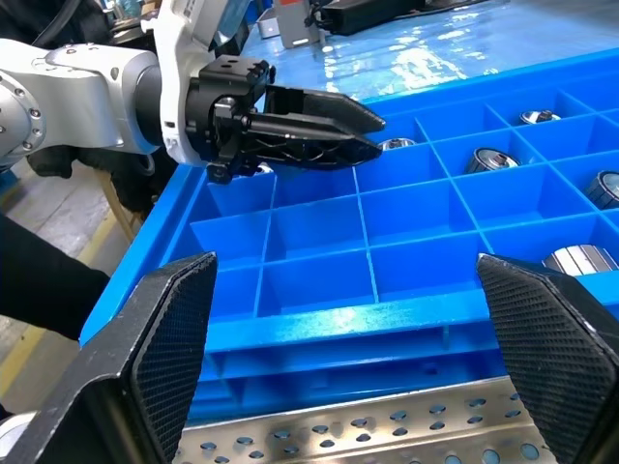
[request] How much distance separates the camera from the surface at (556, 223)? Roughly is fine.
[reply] roughly 0.18 metres
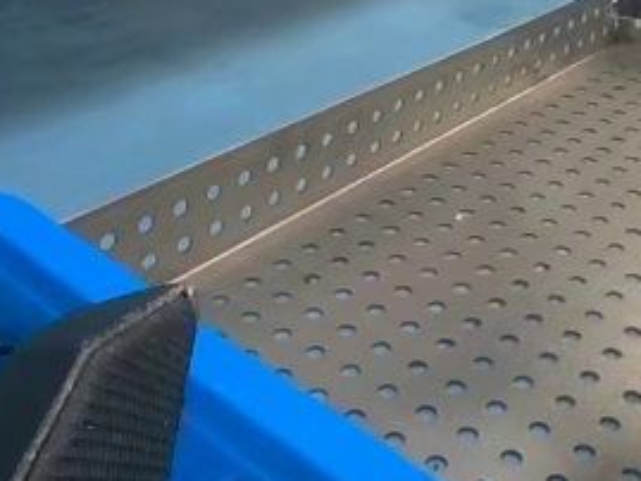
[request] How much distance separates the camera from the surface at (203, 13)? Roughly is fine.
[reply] roughly 0.58 metres
